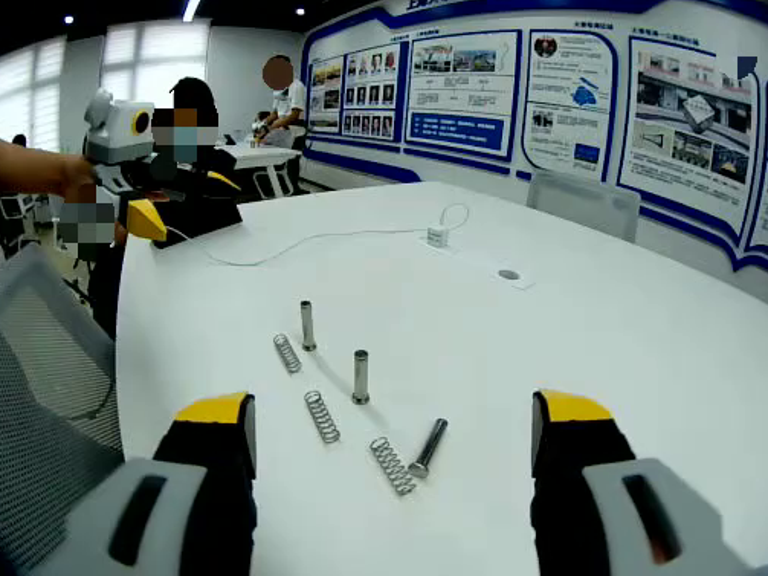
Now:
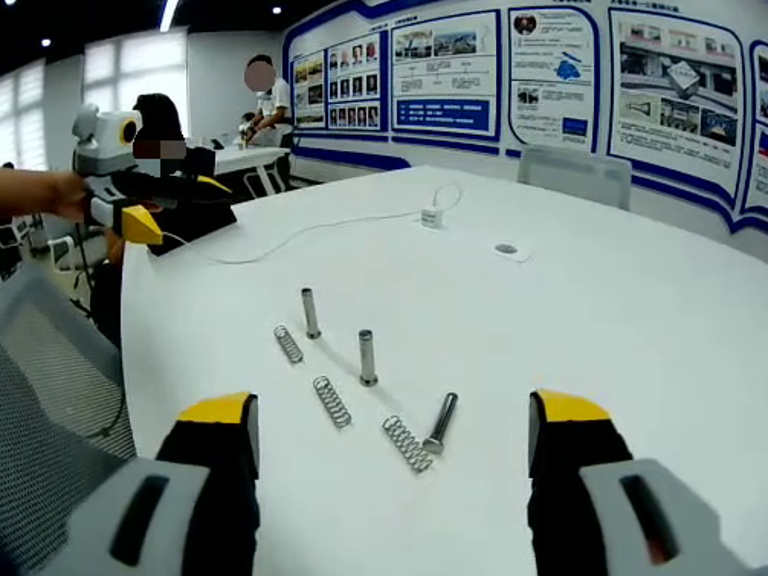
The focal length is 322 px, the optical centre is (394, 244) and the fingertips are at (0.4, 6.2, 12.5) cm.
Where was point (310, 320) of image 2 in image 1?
[307, 332]
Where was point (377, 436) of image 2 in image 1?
[364, 455]
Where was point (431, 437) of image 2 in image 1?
[417, 462]
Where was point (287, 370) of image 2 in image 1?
[284, 379]
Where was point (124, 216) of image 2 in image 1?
[130, 209]
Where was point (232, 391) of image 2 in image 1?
[230, 392]
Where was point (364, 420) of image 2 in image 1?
[352, 439]
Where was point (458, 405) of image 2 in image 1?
[447, 431]
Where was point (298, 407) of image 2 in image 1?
[289, 419]
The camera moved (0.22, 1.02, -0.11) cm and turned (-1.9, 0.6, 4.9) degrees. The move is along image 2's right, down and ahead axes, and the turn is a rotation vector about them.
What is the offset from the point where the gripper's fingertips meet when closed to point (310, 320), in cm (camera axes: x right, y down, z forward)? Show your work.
Same point in image 1: (307, 332)
Lens distortion: small
With the camera's turn undone = (307, 332) rotated by (1.9, -0.6, -4.9) degrees = (312, 328)
Shift in y = 328 - 320 = 8 px, too small to triangulate
Depth by eye ≈ 32.8 cm
Right of the camera ≈ -9.0 cm
Down from the camera ≈ 8.0 cm
From the fingertips = (right, down, depth) - fingertips = (-9.0, 8.0, 32.8) - (0.4, 6.2, 12.5) = (-9.4, 1.8, 20.3) cm
If I closed now, would that point be between the fingertips? no
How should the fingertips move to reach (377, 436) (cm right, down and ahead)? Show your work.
Same point in image 1: (364, 455)
Lens distortion: too large to triangulate
Depth by eye ≈ 22.2 cm
Right of the camera ≈ -1.3 cm
Down from the camera ≈ 15.1 cm
From the fingertips = (right, down, depth) - fingertips = (-1.3, 15.1, 22.2) - (0.4, 6.2, 12.5) = (-1.7, 8.9, 9.7) cm
If I closed now, would that point be between the fingertips? no
